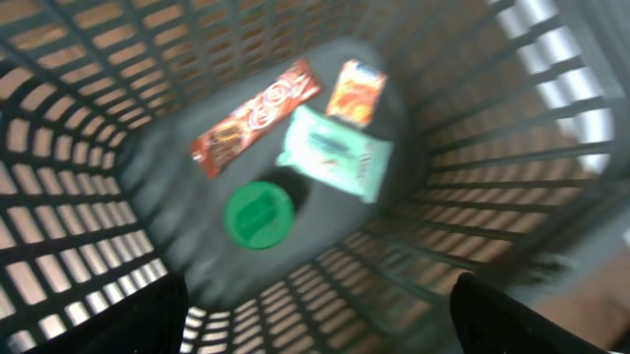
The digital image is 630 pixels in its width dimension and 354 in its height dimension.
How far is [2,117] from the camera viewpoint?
0.209 m

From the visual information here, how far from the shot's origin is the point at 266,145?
0.397 meters

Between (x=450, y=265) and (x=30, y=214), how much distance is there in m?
0.290

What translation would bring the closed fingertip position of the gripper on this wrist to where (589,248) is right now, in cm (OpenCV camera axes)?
(15.8, 0.7, 8.7)

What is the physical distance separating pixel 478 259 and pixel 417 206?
0.496ft

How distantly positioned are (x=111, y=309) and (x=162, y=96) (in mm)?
301

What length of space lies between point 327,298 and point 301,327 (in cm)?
3.5

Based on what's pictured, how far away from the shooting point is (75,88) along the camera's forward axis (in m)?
0.246

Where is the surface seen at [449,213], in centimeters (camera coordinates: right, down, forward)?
(12.8, 3.5, 31.0)

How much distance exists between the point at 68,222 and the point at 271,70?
265 millimetres

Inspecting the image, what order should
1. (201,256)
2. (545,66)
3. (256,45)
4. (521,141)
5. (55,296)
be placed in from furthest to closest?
(201,256)
(256,45)
(521,141)
(545,66)
(55,296)

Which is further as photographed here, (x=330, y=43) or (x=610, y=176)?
(x=330, y=43)

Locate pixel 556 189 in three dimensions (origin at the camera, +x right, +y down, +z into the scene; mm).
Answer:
(184, 9, 243)

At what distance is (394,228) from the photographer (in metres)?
0.346

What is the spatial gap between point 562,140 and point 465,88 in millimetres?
108

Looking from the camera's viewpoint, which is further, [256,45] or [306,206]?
[306,206]

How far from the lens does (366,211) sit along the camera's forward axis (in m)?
0.405

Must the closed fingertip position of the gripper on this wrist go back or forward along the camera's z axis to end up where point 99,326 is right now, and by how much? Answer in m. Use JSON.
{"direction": "back", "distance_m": 0.032}

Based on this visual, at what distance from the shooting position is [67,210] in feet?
0.807

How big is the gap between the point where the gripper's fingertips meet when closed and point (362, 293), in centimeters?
17.6

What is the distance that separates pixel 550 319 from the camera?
49.3 cm

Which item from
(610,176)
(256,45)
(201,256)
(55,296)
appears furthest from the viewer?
(201,256)

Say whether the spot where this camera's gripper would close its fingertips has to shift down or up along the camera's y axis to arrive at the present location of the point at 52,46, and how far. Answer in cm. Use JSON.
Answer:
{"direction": "up", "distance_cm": 11.8}

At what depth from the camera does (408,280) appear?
0.241m

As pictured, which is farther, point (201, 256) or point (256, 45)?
point (201, 256)

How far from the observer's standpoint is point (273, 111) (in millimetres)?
385

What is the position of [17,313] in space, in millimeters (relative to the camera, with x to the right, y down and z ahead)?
(-159, 72, 168)
